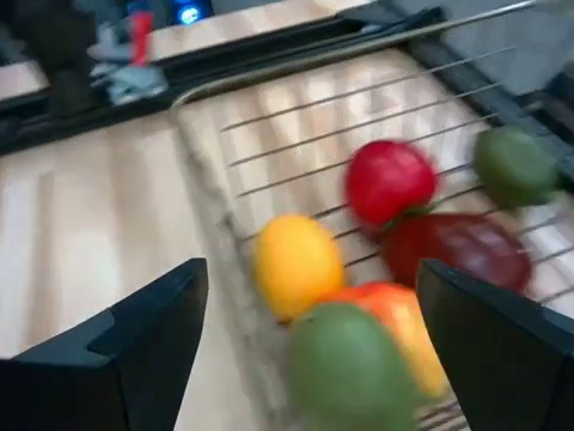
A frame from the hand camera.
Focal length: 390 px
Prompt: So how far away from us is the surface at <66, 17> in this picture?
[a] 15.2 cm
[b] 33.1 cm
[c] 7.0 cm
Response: b

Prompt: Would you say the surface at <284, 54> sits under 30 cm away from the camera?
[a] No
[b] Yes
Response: a

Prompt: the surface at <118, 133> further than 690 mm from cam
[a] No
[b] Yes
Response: a

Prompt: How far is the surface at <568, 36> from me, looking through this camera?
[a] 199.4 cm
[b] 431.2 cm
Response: a

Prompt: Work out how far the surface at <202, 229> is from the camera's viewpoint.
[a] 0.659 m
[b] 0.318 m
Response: b

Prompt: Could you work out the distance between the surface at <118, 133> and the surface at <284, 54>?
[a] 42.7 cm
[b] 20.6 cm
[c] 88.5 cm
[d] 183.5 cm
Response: b

